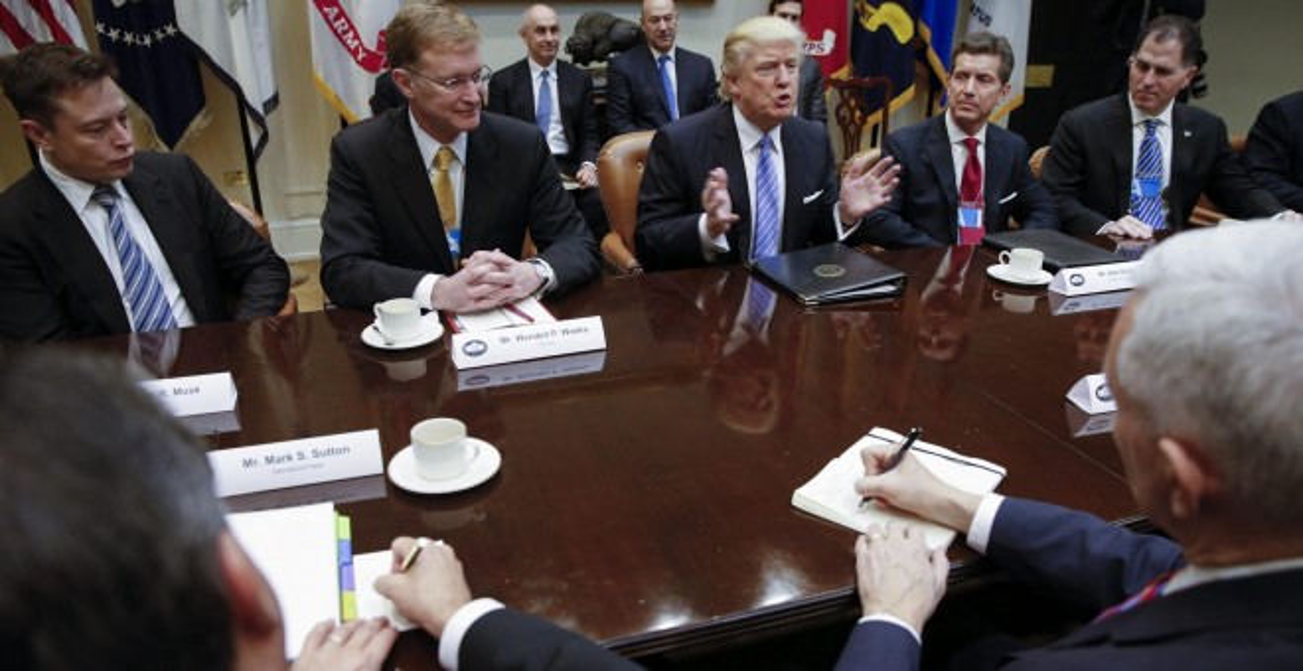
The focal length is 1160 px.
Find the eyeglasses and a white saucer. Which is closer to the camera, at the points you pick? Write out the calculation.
Eyeglasses: pixel (457, 79), depth ≈ 219.2 cm
White saucer: pixel (451, 484), depth ≈ 135.7 cm
Compare the depths: 135.7 < 219.2
Closer: white saucer
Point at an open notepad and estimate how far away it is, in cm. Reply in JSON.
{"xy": [859, 516], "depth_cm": 131.5}
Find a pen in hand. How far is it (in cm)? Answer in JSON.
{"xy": [897, 458], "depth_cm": 137.6}
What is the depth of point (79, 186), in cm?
208.8
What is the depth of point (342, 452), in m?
1.388
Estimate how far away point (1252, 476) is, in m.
0.934
